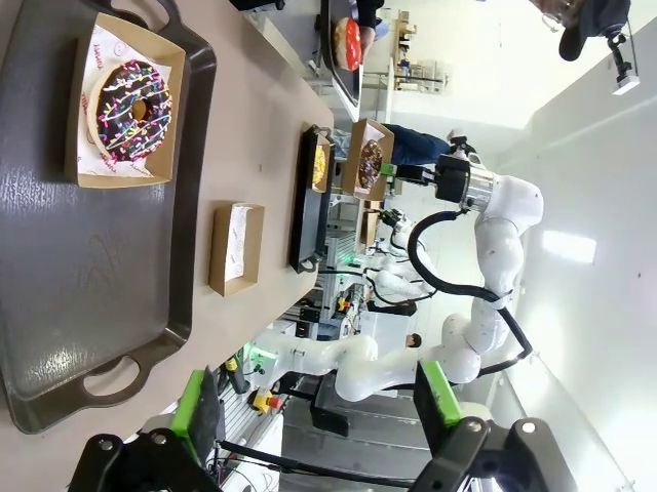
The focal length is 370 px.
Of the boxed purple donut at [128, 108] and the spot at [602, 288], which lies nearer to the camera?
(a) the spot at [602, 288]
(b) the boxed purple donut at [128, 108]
b
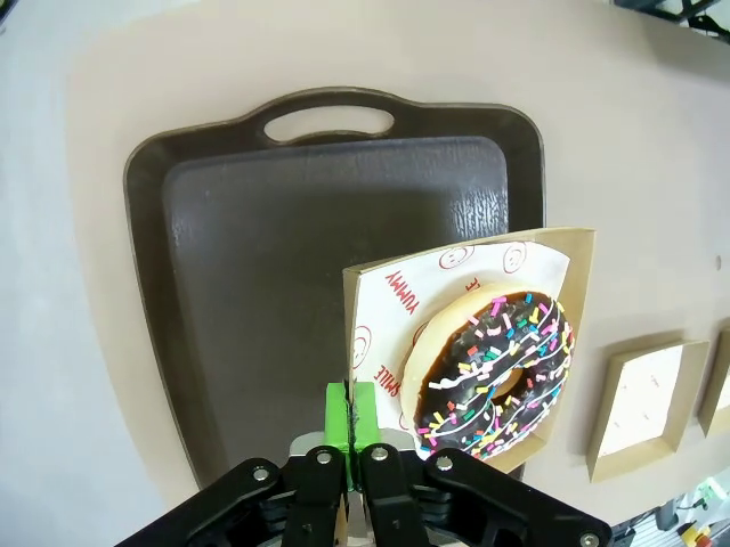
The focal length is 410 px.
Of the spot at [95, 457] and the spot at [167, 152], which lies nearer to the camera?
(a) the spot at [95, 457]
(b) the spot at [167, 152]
b
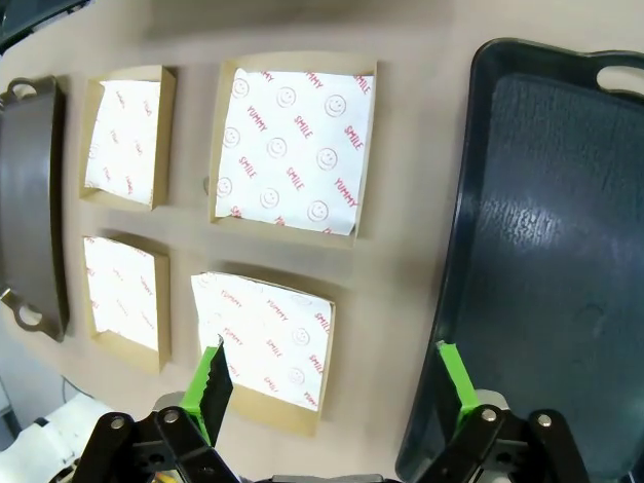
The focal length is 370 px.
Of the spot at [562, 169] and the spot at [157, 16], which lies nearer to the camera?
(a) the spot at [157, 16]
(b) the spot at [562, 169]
b
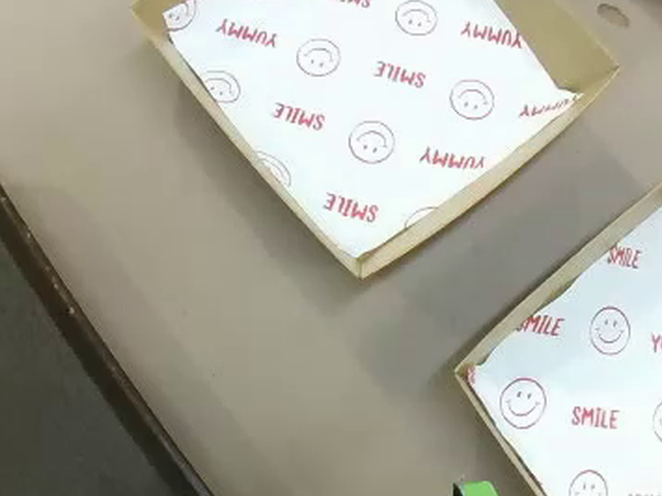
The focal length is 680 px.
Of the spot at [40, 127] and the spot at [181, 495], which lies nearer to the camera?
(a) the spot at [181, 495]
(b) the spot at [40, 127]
a
